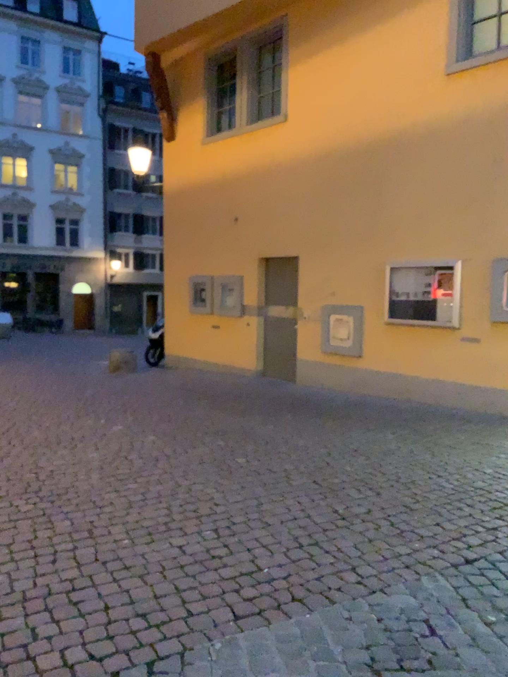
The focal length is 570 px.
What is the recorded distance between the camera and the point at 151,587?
8.67 ft

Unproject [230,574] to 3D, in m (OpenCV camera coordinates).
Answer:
(-0.11, 1.20, 2.78)

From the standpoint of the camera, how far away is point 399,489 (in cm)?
403

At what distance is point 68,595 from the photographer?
256 centimetres

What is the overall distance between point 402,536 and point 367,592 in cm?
69

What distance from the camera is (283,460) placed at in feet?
15.5

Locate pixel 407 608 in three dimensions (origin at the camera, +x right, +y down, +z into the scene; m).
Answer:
(0.68, 1.23, 2.50)

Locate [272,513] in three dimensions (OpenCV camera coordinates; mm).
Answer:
(124, 1152, 3580)

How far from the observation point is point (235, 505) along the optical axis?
370 cm

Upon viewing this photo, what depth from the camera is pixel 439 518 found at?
3.52 m

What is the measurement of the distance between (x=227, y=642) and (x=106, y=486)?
6.41 feet

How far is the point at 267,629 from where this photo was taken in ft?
7.64

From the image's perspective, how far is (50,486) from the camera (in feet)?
12.9

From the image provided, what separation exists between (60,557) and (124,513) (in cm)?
63

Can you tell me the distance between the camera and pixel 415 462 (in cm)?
465
